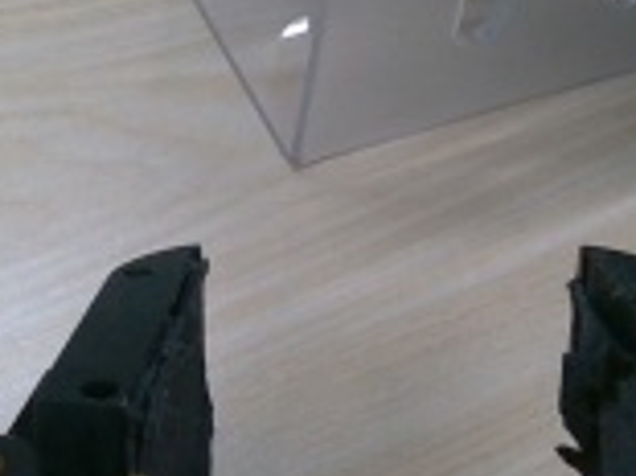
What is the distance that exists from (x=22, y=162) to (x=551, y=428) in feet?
0.377

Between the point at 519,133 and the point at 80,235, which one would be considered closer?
the point at 80,235

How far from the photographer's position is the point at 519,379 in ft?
0.545

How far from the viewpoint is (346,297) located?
0.172 meters

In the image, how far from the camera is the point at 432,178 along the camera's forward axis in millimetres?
192

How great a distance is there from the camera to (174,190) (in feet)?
0.592

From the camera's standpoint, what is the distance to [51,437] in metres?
0.073

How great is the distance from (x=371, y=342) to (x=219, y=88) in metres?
0.069

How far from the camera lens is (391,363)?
165 millimetres

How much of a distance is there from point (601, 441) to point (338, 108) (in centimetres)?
9.8

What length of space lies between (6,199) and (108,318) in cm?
9.5

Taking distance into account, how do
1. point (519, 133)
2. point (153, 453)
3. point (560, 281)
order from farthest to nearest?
1. point (519, 133)
2. point (560, 281)
3. point (153, 453)

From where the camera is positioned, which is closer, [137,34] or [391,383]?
[391,383]

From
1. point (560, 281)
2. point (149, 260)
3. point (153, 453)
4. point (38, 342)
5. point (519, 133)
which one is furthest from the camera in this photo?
point (519, 133)

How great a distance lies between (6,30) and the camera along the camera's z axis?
0.653ft

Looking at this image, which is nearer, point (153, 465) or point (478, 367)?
point (153, 465)

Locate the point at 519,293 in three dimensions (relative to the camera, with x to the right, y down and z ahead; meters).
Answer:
(0.040, 0.011, 0.178)

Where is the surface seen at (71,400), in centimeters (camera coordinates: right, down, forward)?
(-2.0, 1.4, 7.3)

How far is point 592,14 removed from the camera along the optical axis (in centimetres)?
18.7

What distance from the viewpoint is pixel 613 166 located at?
0.660 ft

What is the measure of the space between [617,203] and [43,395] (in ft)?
0.496

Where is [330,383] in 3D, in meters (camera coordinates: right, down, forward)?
(0.002, 0.026, 0.160)

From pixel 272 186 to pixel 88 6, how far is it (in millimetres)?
65
